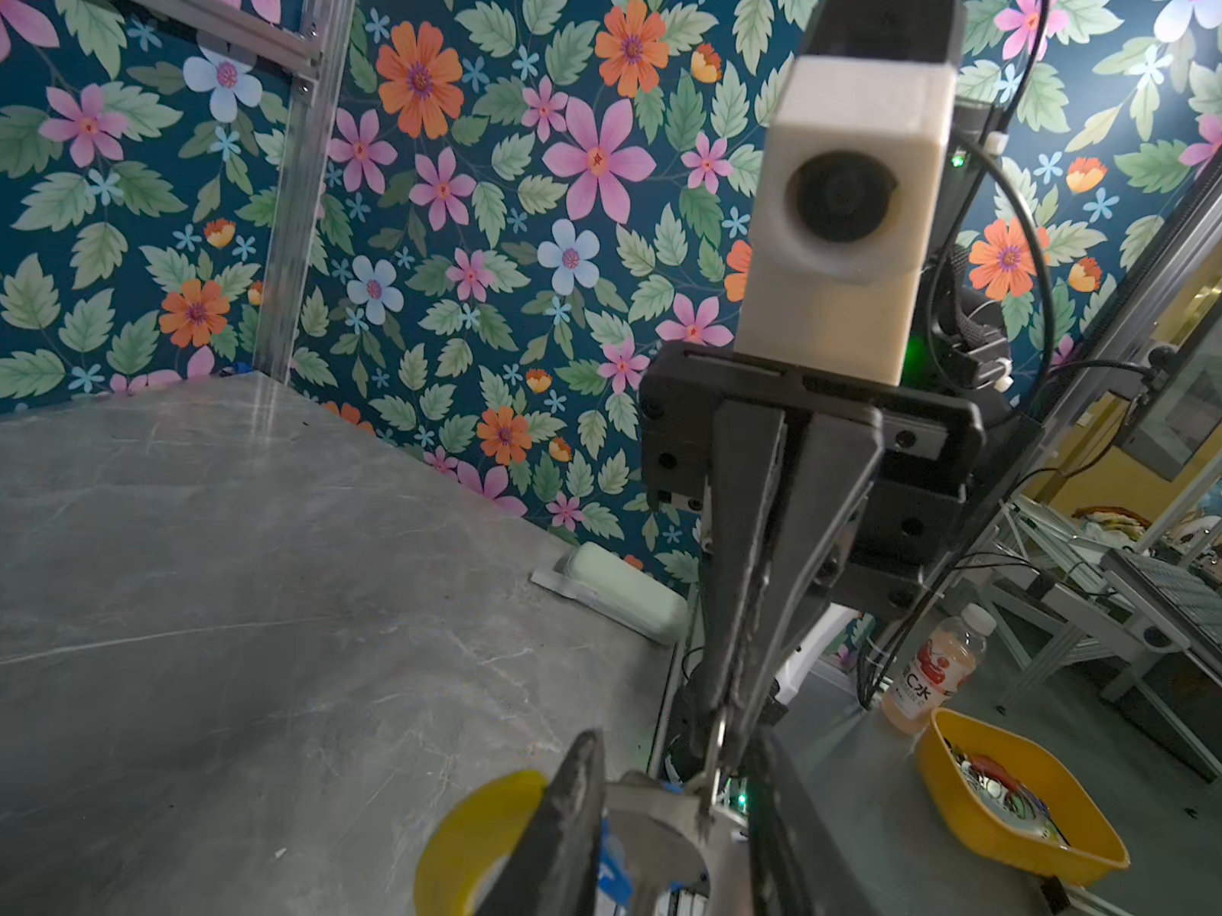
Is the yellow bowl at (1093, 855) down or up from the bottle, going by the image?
Down.

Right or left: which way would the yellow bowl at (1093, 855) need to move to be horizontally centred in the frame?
Left.

